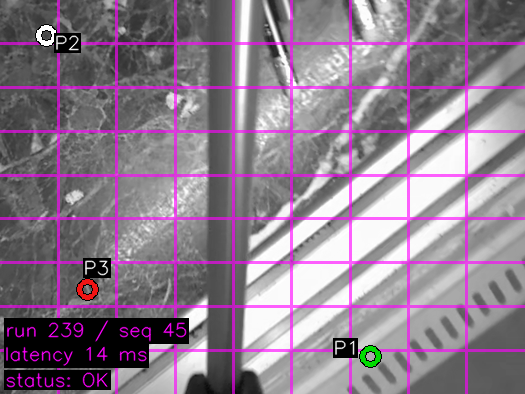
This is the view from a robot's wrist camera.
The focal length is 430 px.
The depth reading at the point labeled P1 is 27.0 cm.
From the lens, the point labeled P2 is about 17.2 cm away.
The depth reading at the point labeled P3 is 22.1 cm.
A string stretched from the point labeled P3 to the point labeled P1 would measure 16.4 cm.
